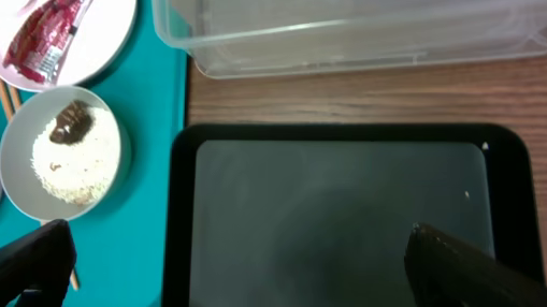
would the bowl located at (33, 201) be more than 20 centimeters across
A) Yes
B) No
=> B) No
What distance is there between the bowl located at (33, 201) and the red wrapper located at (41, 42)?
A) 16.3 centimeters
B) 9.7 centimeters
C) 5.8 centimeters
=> A) 16.3 centimeters
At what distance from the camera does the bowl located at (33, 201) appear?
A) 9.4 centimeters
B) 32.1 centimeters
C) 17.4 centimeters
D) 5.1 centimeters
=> B) 32.1 centimeters
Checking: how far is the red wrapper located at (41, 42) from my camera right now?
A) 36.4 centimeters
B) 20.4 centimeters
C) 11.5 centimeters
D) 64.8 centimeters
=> A) 36.4 centimeters
